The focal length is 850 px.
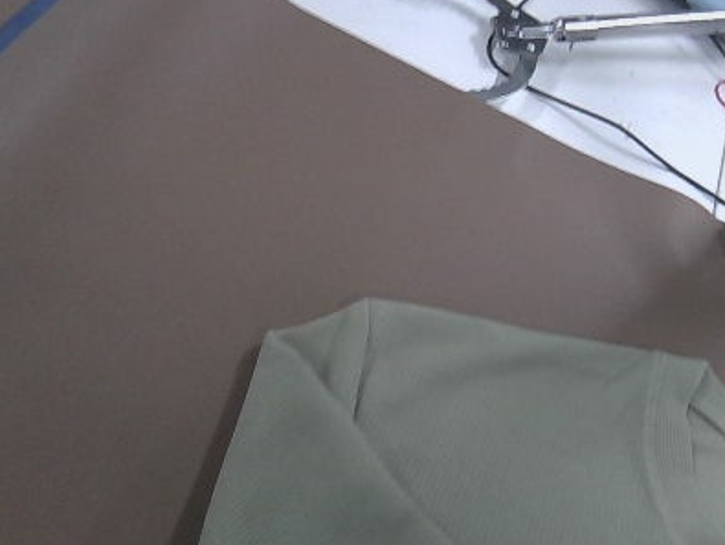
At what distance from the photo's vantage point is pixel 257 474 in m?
0.319

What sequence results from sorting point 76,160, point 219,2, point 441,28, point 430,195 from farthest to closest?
point 441,28, point 219,2, point 430,195, point 76,160

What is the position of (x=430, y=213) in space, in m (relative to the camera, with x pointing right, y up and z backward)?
(0.033, 0.028, -0.411)

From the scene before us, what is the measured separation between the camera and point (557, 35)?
64.5 centimetres

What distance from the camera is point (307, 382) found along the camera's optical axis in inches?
13.55

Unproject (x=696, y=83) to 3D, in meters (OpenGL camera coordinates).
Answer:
(0.284, 0.162, -0.707)

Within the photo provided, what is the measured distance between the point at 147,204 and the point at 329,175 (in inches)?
3.34

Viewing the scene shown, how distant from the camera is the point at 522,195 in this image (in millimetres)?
433

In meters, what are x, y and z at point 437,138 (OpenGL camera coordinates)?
(0.039, 0.069, -0.440)

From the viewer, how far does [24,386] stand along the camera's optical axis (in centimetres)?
31.7

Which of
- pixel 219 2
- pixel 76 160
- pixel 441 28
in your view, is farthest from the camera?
pixel 441 28

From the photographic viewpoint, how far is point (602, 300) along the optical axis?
408 millimetres

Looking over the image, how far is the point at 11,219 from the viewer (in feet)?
1.159

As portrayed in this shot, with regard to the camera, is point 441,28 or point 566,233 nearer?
point 566,233

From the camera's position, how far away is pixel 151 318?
344 millimetres

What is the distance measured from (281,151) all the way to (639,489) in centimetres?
22.2

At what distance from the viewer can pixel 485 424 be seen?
35.4 centimetres

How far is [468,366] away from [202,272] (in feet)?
0.391

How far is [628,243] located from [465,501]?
17.5cm

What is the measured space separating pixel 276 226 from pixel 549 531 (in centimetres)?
17.4

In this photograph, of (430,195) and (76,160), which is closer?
(76,160)

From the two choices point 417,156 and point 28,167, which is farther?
point 417,156
